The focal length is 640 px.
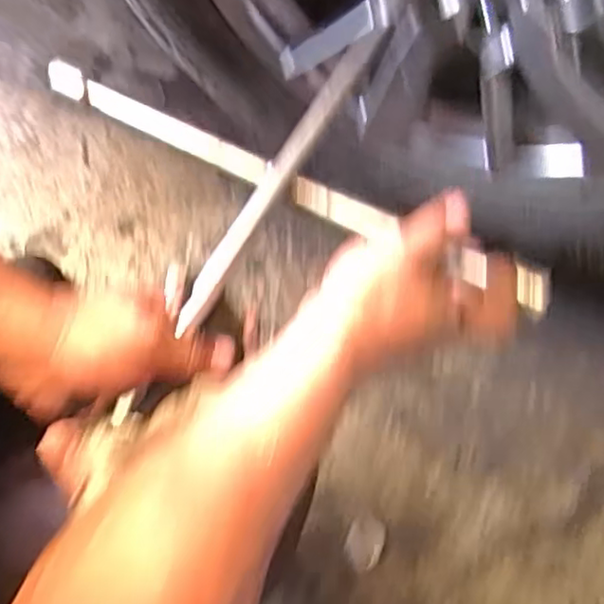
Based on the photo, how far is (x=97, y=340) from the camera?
14.08 inches

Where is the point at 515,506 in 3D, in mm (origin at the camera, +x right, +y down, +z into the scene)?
(247, 237, 778)

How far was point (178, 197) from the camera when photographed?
85.9 centimetres

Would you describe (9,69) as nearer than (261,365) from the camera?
No

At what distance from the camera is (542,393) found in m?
0.808

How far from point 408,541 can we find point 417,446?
107 millimetres

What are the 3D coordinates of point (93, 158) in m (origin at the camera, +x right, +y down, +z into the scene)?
(-0.288, -0.198, 0.854)

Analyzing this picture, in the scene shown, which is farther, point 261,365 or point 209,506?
point 261,365

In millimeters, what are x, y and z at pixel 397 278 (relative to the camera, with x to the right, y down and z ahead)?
(51, -14, 350)

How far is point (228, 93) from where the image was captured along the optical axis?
0.709 meters

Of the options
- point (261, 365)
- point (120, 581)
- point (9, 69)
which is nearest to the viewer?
point (120, 581)

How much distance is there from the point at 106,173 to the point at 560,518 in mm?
714

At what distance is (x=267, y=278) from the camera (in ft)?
2.773

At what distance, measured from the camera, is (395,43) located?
0.562 m

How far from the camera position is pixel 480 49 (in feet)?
1.752

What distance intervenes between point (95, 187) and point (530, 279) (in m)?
0.623

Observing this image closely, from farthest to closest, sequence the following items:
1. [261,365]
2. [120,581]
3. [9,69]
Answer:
[9,69] > [261,365] > [120,581]

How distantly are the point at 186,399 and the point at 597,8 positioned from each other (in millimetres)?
394

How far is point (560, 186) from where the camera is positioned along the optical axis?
0.611 meters

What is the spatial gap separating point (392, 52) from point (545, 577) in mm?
598

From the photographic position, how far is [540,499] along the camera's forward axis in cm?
78.2

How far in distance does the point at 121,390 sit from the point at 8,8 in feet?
2.596

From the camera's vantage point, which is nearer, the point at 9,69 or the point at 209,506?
the point at 209,506
